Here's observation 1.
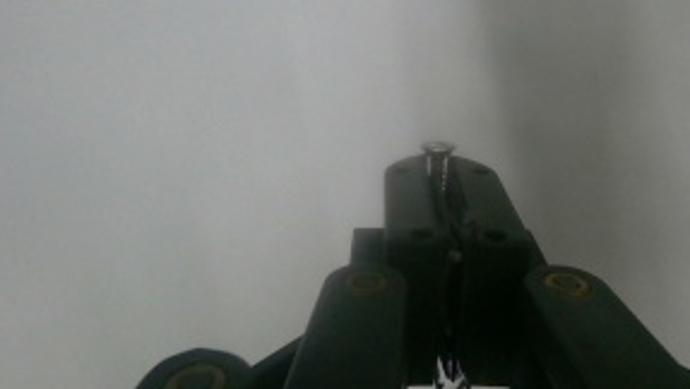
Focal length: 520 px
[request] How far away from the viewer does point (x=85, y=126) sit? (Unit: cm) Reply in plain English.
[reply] Approximately 17.6 cm.
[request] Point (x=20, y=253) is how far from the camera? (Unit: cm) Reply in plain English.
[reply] Estimated at 18.1 cm.
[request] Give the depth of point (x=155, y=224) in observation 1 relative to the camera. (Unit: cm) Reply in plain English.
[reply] Point (x=155, y=224) in observation 1 sits about 18.0 cm away.
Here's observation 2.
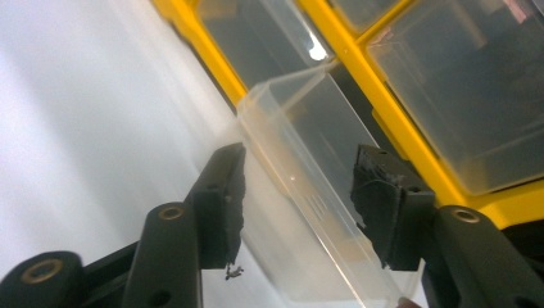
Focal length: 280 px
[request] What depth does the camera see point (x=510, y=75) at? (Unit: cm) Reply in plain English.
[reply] It's 13.9 cm away.
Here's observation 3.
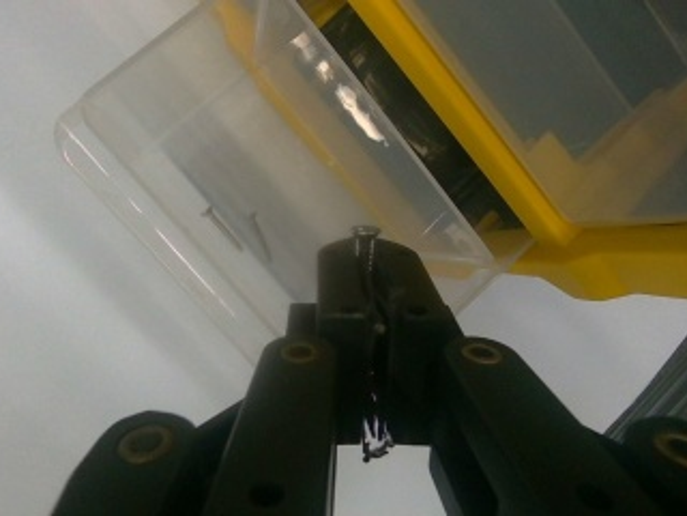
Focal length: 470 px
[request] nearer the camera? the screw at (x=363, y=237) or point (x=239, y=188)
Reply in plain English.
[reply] The screw at (x=363, y=237), I think.
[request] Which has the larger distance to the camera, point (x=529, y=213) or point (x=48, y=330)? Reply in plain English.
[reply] Point (x=48, y=330), by depth.
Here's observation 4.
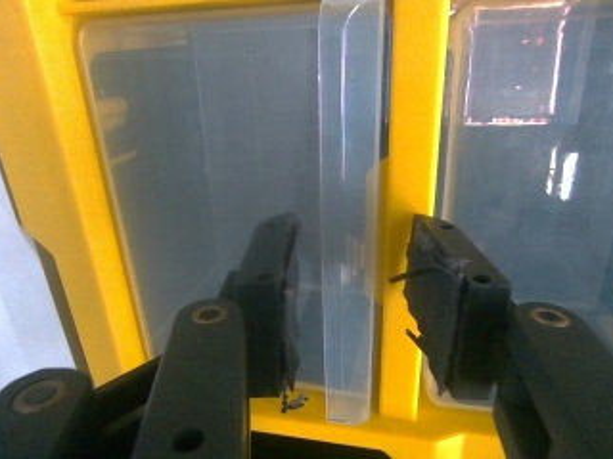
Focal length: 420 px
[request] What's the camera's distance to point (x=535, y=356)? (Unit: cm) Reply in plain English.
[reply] 6.0 cm or so.
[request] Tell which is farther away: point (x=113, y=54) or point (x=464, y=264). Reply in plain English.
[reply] Point (x=113, y=54) is the farther one.
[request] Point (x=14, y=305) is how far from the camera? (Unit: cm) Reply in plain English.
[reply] 12.6 cm, roughly.
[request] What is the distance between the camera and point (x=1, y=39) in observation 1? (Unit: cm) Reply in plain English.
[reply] The depth is 17.2 cm.
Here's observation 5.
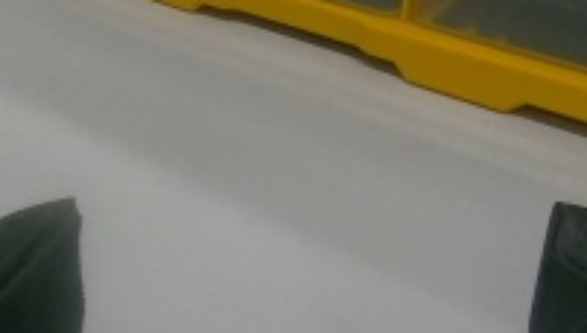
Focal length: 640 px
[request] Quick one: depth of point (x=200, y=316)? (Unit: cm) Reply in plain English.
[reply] Maybe 20.1 cm.
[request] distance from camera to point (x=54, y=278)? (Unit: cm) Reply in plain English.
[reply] Point (x=54, y=278) sits about 8.0 cm away.
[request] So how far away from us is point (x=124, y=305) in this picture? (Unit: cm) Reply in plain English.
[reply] Approximately 20.3 cm.
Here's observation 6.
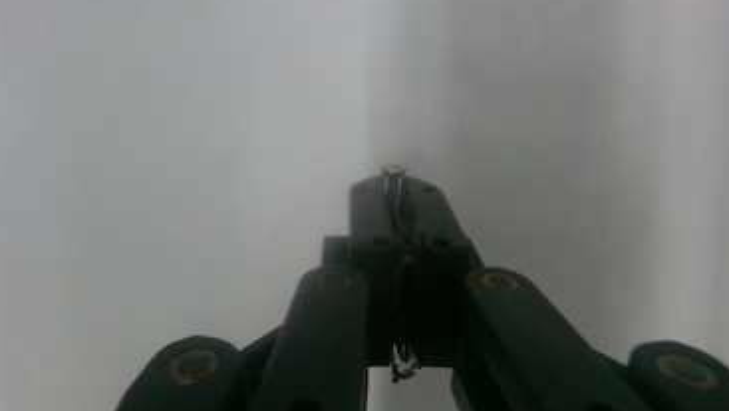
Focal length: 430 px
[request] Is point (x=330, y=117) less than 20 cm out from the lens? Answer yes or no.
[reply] yes
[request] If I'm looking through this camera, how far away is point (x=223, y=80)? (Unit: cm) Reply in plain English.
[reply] 12.5 cm, roughly.
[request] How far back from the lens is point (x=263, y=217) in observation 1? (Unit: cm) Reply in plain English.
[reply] About 18.0 cm.
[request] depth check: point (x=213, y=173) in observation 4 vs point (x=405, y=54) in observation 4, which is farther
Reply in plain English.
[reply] I'd go with point (x=213, y=173) in observation 4.
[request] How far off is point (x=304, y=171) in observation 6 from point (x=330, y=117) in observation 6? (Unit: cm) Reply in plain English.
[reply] roughly 1.8 cm
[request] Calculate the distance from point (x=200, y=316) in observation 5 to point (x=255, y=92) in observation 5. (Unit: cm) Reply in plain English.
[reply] It comes to 14.0 cm.
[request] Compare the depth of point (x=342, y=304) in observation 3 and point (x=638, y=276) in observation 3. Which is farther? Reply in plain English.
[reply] Point (x=638, y=276) in observation 3 is the farther one.
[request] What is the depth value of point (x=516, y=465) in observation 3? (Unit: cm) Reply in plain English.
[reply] About 5.2 cm from the camera.
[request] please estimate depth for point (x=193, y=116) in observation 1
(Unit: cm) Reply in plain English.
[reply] Point (x=193, y=116) in observation 1 sits about 17.6 cm away.
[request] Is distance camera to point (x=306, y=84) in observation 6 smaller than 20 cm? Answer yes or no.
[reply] yes
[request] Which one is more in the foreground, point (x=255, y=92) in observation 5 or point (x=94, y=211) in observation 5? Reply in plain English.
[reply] It looks like point (x=94, y=211) in observation 5 is nearer.
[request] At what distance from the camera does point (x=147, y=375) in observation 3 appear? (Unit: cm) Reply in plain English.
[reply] That's 22.4 cm.
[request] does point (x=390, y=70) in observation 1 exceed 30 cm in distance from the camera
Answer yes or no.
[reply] no
